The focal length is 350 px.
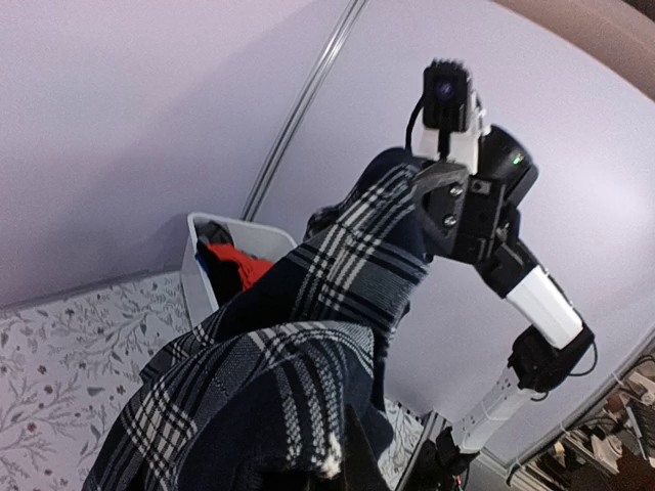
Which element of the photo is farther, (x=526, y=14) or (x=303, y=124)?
(x=303, y=124)

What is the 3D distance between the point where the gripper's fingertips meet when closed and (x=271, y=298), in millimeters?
65

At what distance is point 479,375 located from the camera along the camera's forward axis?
749mm

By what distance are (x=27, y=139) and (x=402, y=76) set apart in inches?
29.72

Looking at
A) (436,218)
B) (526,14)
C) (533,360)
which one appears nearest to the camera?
(436,218)

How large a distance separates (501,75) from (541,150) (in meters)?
0.184

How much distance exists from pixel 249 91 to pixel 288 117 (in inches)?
7.12

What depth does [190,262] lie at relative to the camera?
0.717m

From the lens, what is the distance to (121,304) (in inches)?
24.87

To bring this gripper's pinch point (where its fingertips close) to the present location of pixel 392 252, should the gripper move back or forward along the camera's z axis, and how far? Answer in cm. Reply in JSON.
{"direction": "forward", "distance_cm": 4.3}

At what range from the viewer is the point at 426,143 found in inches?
10.47

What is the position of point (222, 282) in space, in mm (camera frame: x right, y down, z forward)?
(-188, 77, 623)

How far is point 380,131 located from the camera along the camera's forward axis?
78.5 cm

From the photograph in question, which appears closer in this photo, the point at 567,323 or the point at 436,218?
the point at 436,218

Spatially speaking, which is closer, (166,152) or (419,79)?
(166,152)

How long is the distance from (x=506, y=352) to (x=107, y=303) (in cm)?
88.0

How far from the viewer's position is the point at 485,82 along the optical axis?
647 millimetres

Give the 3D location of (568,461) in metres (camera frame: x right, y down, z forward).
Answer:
(0.844, 0.764, 0.832)

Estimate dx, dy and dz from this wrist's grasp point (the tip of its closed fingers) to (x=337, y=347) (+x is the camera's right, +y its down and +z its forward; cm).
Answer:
(0.4, -2.0, 0.9)

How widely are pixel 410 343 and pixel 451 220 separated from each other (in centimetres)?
65.7

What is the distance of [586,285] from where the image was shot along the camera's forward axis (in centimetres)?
59.8

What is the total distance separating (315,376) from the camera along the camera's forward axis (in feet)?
0.293

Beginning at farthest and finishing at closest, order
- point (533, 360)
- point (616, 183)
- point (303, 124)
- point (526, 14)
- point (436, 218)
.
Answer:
1. point (303, 124)
2. point (526, 14)
3. point (616, 183)
4. point (533, 360)
5. point (436, 218)

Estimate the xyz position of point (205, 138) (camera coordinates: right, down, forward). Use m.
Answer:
(-0.249, -0.214, 0.679)

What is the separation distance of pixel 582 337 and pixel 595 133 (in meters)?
0.435

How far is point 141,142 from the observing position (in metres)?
0.555

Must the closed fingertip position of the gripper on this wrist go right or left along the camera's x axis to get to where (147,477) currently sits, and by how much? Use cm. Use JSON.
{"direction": "left", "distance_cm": 6.2}
